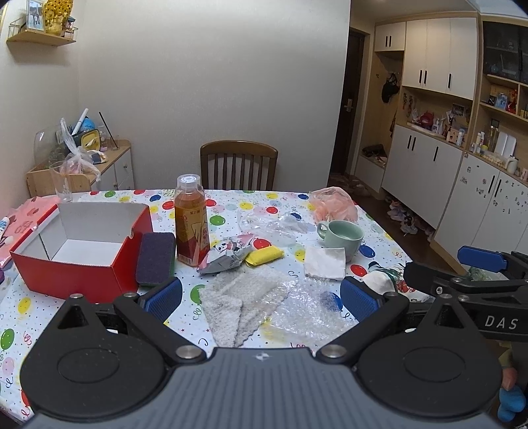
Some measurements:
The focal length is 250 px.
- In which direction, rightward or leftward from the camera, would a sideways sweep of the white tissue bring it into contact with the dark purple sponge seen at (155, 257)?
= leftward
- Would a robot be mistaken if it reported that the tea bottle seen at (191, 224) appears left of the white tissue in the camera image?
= no
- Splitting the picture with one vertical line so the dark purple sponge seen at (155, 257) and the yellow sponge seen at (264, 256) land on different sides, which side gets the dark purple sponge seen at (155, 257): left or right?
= left
